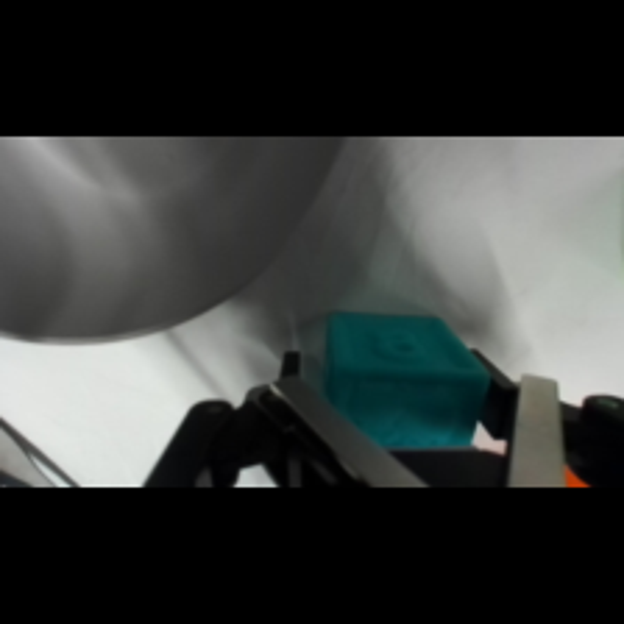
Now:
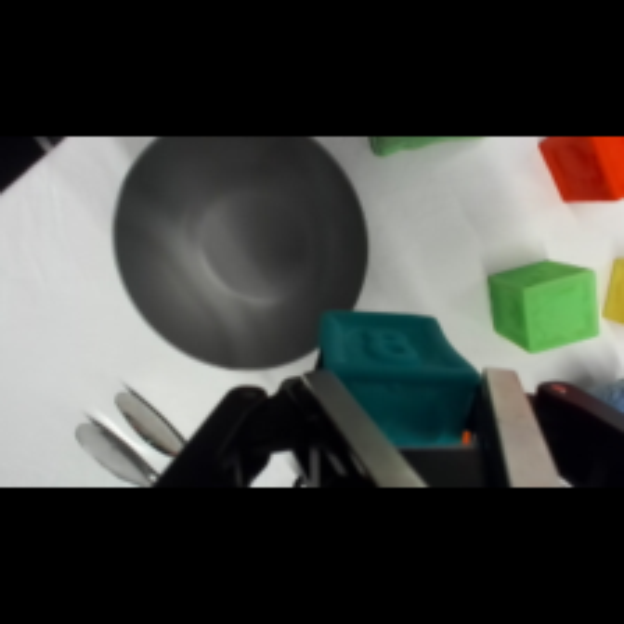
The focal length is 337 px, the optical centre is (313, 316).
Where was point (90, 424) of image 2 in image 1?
out of view
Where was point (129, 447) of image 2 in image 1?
out of view
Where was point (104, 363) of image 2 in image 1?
out of view
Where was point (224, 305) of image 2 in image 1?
[66, 201]
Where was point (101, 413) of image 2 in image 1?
out of view
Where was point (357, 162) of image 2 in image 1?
out of view
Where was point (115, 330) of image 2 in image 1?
out of view
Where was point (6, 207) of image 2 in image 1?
out of view
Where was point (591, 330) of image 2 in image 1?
out of view
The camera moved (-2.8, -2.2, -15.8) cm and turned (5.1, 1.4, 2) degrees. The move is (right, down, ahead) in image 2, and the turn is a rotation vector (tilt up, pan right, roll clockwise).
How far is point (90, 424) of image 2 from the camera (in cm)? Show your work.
Same point in image 1: out of view, so can't triangulate
Depth by eye ~ 33.1 cm
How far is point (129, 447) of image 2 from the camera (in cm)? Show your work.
Same point in image 1: out of view, so can't triangulate
Depth by eye ~ 34.2 cm
